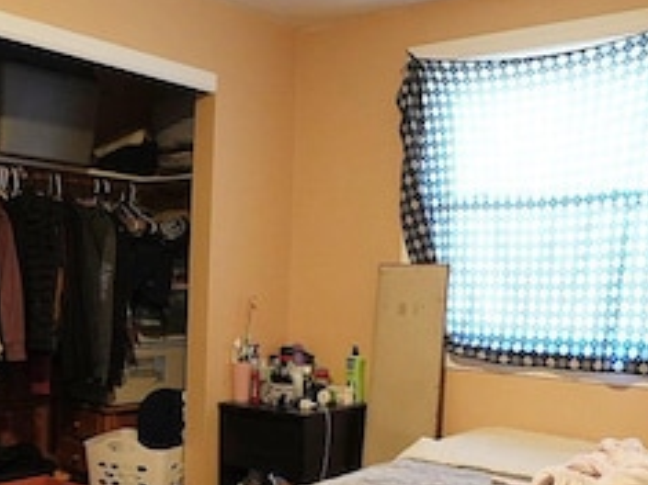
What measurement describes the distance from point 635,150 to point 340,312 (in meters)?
1.47

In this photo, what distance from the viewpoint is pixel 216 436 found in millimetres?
3499

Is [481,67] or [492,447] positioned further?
[481,67]

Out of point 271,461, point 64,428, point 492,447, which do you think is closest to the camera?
point 492,447

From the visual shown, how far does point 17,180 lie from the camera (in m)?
3.66

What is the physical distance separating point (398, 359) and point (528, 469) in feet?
3.24

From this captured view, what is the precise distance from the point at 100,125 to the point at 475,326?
2.39 m

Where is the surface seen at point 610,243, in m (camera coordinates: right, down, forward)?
(1.08, 0.02, 2.97)

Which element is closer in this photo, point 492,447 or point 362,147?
point 492,447

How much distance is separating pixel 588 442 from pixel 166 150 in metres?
2.49

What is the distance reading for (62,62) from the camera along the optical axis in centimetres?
369

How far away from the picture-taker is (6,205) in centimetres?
352

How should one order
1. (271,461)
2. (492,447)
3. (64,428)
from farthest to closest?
(64,428) → (271,461) → (492,447)

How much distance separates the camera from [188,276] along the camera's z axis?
3687 millimetres

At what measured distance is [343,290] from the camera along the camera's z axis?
12.1 ft

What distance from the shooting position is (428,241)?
341 cm

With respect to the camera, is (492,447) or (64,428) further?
(64,428)

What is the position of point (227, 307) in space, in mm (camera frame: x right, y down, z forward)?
(-446, 309, 3545)

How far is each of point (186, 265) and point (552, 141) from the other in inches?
76.7

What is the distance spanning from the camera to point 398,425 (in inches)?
131

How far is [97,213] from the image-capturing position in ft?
12.1

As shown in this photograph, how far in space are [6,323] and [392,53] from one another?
2.09 m

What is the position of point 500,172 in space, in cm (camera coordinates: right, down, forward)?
(73, -28, 326)
